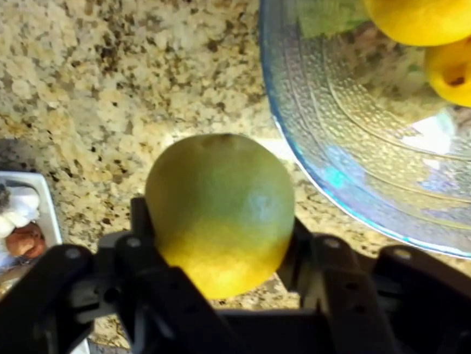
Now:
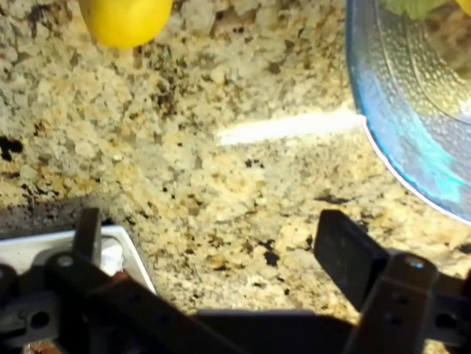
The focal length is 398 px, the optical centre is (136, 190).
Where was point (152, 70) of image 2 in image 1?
[101, 19]
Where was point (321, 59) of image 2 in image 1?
[254, 47]
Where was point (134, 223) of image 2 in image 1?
[58, 180]
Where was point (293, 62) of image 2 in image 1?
[230, 43]
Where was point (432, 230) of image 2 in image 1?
hidden
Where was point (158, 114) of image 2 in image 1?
[99, 67]
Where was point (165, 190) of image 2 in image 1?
[93, 150]
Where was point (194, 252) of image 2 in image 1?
[111, 222]
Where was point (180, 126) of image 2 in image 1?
[118, 85]
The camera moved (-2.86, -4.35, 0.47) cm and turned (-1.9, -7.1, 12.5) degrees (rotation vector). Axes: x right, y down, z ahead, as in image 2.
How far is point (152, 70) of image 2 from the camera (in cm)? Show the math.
Same point in image 1: (101, 19)
Lens distortion: small
Corrected for the turn = (101, 19) rotated by (1.9, 7.1, -12.5) degrees = (112, 11)
Parallax in y = 11 - 70 = -59 px
Pixels from centre = 11 - 190 = -179 px
Depth = (focal length · move down - pixels from centre · move ahead) / parallax = (398 · (-4.35) - (-179) · 0.47) / (-59) = (-1731.3 - (-84.13)) / (-59) = -1647.17 / (-59) = 27.9 cm
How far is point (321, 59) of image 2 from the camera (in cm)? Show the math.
Same point in image 1: (254, 47)
Lens distortion: small
Corrected for the turn = (254, 47) rotated by (1.9, 7.1, -12.5) degrees = (274, -3)
Parallax in y = -3 - 59 = -62 px
Pixels from centre = -3 - 190 = -193 px
Depth = (focal length · move down - pixels from centre · move ahead) / parallax = (398 · (-4.35) - (-193) · 0.47) / (-62) = (-1731.3 - (-90.71)) / (-62) = -1640.59 / (-62) = 26.5 cm
